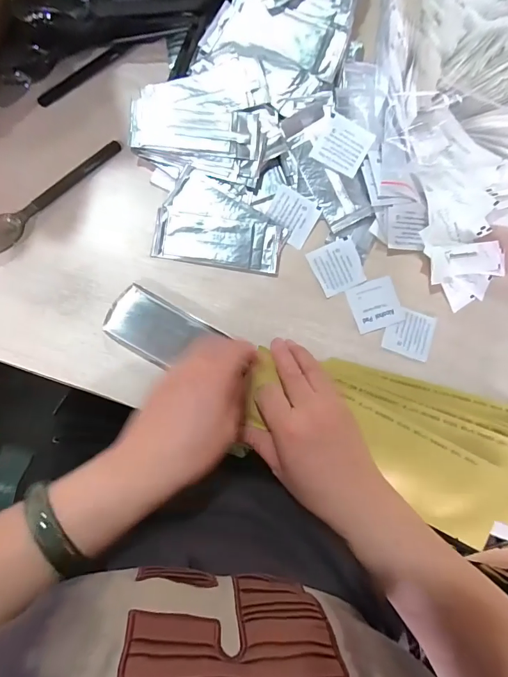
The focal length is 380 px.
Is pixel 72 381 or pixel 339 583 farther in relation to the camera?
pixel 72 381

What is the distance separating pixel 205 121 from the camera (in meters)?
0.373

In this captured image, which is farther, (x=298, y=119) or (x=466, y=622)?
(x=298, y=119)

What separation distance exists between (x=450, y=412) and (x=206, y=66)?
424mm

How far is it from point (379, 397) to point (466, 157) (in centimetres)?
24.8

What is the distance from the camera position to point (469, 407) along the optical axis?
38.7 centimetres

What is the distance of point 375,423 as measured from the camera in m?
0.365

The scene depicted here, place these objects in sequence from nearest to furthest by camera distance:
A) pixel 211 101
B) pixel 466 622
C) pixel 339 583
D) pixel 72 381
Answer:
pixel 466 622 → pixel 339 583 → pixel 72 381 → pixel 211 101

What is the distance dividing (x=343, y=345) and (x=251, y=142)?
0.220 meters

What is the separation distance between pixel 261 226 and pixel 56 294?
0.670ft

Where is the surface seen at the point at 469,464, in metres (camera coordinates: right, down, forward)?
(0.212, 0.124, 0.374)

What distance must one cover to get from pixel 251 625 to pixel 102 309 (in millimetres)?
277

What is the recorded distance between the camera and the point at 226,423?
290 millimetres

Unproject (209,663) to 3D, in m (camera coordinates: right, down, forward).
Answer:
(-0.019, 0.140, 0.164)

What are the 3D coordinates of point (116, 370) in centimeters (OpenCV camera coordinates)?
(-12.6, 3.0, 35.0)

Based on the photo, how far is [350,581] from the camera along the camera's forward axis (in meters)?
0.314

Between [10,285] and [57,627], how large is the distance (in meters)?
0.286

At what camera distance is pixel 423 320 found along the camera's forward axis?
1.293 ft

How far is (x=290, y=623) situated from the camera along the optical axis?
0.190m

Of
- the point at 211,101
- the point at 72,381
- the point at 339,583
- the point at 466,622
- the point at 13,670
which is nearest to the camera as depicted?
the point at 13,670

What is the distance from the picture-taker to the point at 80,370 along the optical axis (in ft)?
1.130

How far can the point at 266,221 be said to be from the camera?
0.379 m

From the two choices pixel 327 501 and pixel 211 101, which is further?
pixel 211 101
